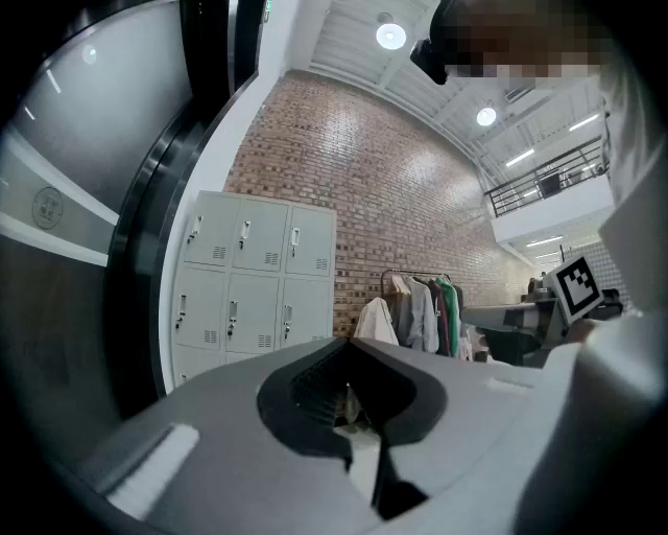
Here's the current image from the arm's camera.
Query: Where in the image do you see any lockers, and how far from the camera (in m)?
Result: (256,283), 0.8 meters
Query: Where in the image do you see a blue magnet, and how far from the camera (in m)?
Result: not in view
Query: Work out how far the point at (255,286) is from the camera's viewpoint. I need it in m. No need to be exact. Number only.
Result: 0.8
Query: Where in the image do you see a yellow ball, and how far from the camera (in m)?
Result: yellow ball not found
